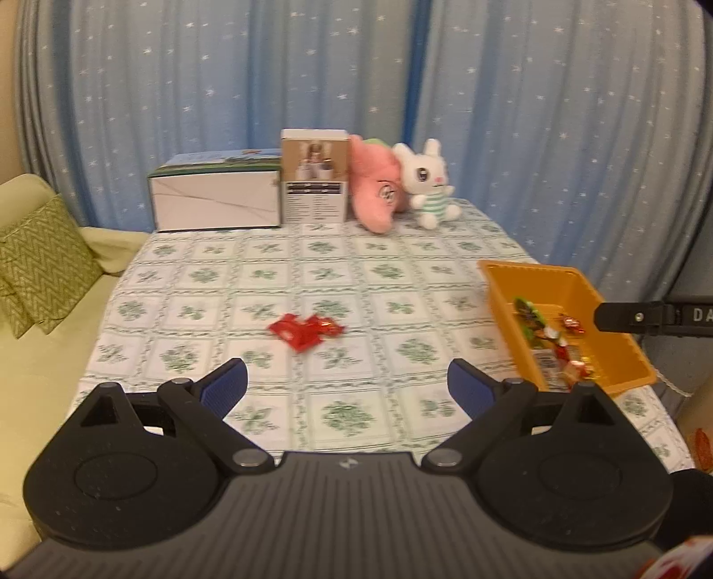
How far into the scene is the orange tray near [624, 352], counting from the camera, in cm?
roughly 34.5 cm
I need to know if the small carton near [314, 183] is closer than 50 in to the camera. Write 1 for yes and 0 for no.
1
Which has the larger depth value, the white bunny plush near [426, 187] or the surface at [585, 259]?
the surface at [585, 259]
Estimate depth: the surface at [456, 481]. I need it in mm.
roughly 52 mm
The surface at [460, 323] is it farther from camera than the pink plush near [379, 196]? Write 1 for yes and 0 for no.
0
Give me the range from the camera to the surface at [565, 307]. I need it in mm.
roughly 496 mm
